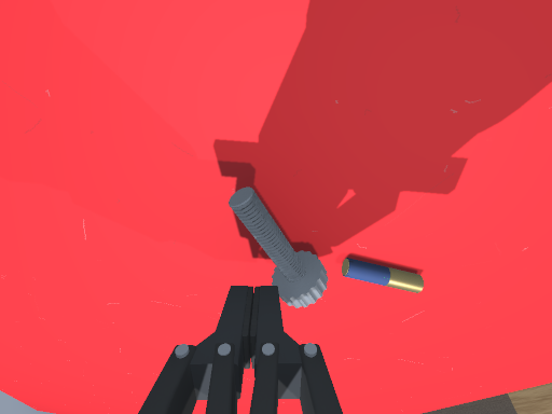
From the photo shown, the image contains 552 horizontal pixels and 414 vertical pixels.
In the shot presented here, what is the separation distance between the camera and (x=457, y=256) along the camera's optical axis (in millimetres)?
135

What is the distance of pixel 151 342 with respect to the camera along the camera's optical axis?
0.267 m

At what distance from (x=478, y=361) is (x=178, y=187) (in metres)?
0.281

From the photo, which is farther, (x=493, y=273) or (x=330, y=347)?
(x=330, y=347)

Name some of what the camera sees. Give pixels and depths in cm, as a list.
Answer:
- bolt (298, 275): 12.8 cm
- battery (382, 275): 13.8 cm

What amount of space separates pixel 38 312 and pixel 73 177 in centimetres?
20.8

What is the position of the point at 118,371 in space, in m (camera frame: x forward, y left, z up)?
(0.359, 0.222, -0.231)

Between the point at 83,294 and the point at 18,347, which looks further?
the point at 18,347

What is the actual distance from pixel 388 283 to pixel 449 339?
112 millimetres

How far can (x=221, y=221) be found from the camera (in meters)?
0.135

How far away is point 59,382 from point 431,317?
599mm

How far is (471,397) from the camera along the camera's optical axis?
11.24 inches

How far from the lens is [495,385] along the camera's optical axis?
0.834ft

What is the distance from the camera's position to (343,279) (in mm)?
159

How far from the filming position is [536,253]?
0.421 feet

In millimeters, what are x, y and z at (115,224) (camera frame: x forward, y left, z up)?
(145, 91, -10)

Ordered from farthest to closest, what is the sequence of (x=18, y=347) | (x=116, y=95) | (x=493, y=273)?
(x=18, y=347) → (x=493, y=273) → (x=116, y=95)

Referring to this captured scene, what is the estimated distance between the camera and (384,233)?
12.9 cm
